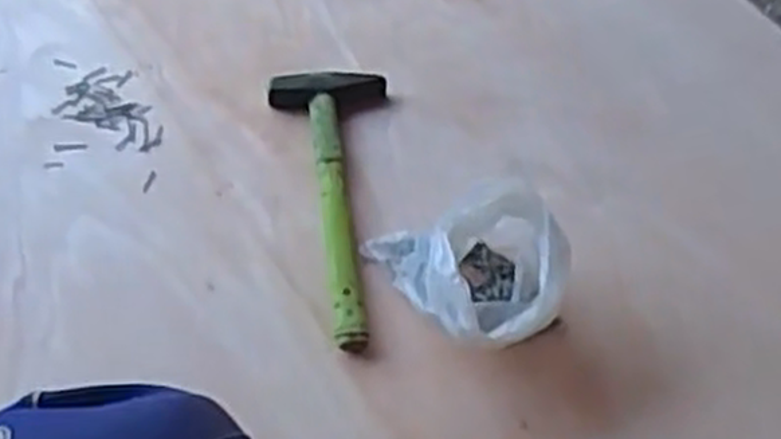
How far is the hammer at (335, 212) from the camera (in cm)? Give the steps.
Edges: (341, 70), (341, 350)
Physical span across the line of sight ~ 20.3 cm
Span in pixels = 350 - 70 = 280 px
Focal length ~ 1050 px
Distance from the camera = focal length * physical span / span in pixels = 1050 * 20.3 / 280 = 76.1 cm
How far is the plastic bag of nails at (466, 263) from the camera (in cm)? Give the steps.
Edges: (411, 305), (566, 237)
Physical span across the line of sight ~ 11.2 cm
Span in pixels = sqrt((566 - 411)**2 + (305 - 237)**2) = 169 px
Distance from the camera = focal length * physical span / span in pixels = 1050 * 11.2 / 169 = 69.6 cm
